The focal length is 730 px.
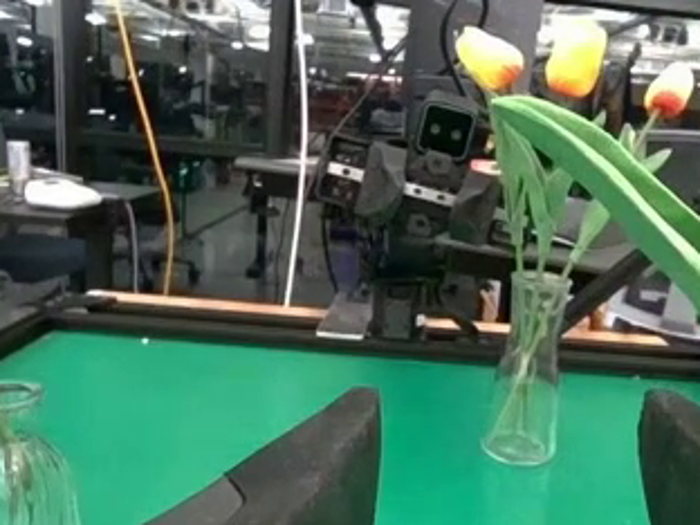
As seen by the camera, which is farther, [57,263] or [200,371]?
[57,263]

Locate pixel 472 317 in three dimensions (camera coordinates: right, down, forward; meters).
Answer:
(0.135, 0.060, 0.786)

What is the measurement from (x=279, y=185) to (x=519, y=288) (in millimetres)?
894

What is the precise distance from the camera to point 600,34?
43.4 centimetres

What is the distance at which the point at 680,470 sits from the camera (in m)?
0.085

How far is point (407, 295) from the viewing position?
770 millimetres

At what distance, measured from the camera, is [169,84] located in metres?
3.684

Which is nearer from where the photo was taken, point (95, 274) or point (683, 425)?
point (683, 425)

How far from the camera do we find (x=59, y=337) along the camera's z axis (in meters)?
0.793

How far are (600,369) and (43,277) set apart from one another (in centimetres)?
282.6

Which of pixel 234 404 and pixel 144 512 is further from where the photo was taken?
pixel 234 404

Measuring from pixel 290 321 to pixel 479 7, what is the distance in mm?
823

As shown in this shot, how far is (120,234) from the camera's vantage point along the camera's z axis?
2.420m

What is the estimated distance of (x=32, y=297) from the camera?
10.188 feet

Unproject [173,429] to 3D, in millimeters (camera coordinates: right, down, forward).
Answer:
(-137, 133, 593)

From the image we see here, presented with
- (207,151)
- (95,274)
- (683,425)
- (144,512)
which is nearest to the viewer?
(683,425)

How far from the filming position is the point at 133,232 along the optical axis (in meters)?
2.411

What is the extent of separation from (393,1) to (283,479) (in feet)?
4.747

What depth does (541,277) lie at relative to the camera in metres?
0.528

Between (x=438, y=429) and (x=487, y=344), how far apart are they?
0.191m

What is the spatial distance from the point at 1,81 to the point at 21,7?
0.355m

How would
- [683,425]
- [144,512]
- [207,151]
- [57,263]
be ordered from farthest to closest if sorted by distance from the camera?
1. [207,151]
2. [57,263]
3. [144,512]
4. [683,425]

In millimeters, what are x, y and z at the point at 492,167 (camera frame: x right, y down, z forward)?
(123, -81, 615)
